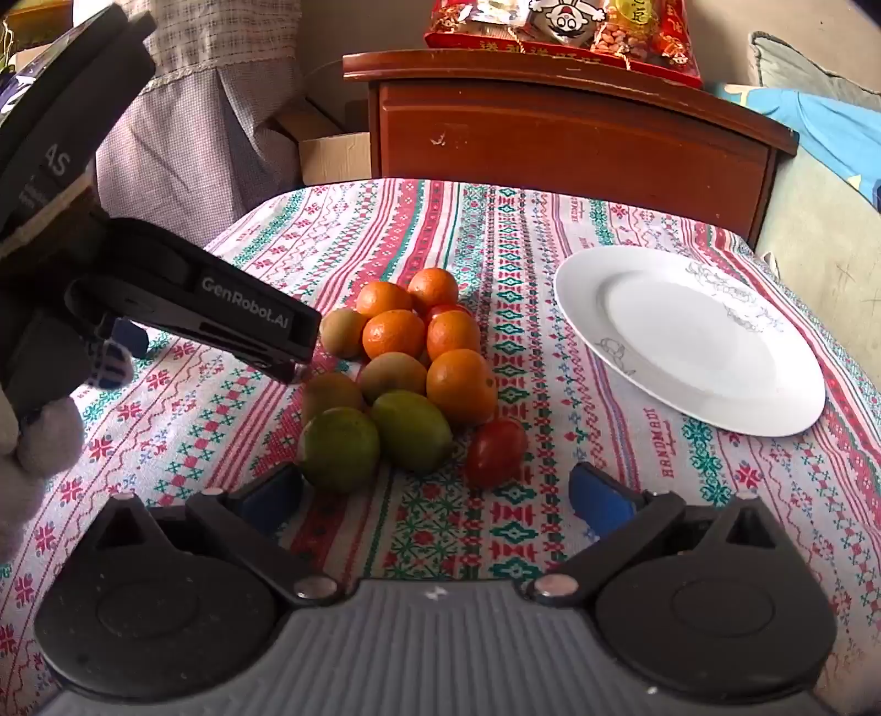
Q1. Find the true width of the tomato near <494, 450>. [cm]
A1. Around 2.1 centimetres

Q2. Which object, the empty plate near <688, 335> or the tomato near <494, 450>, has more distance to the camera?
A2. The empty plate

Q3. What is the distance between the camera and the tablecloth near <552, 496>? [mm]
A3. Around 149 millimetres

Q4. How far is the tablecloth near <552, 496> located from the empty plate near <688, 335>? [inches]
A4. Around 6.1 inches

